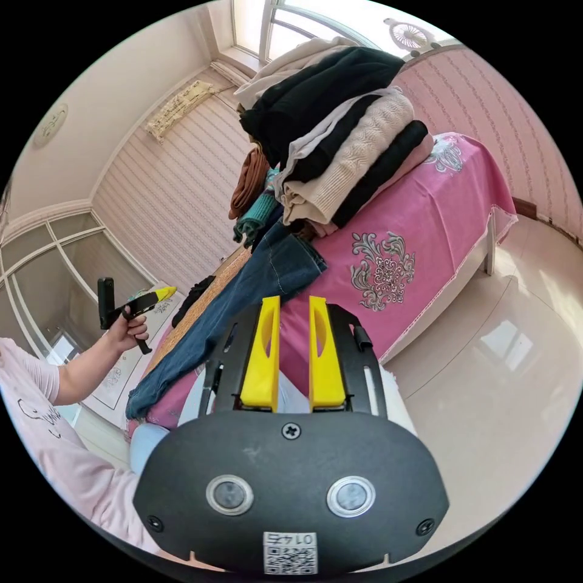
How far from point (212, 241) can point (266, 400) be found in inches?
103.93

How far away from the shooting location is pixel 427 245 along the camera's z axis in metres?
0.287

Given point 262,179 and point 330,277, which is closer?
point 330,277

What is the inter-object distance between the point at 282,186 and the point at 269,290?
0.847 feet

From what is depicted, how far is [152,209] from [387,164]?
9.539ft

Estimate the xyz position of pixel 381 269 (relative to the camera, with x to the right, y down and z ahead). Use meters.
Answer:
(0.164, -0.056, 0.295)

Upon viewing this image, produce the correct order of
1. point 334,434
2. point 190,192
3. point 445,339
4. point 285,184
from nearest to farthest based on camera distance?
point 334,434, point 285,184, point 445,339, point 190,192

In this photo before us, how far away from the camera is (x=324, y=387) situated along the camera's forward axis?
0.062 metres

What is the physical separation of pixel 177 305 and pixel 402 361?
102.69 inches

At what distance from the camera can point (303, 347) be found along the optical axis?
31.4 centimetres

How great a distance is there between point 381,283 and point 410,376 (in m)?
0.509

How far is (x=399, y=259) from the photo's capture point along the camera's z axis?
0.291m

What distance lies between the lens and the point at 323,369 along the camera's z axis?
2.74 inches

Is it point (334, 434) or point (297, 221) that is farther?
point (297, 221)

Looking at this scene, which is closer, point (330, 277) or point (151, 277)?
point (330, 277)

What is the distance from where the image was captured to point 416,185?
0.246 m

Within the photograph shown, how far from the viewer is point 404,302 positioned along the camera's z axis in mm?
348

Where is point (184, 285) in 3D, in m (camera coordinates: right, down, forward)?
(-1.789, -0.228, 2.442)

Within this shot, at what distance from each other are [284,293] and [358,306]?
151mm

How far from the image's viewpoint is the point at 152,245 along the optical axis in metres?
1.998

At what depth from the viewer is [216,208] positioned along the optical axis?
6.685 feet

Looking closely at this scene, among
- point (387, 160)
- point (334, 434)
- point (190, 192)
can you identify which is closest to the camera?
point (334, 434)

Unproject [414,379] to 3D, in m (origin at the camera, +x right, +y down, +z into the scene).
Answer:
(0.475, 0.315, 0.528)
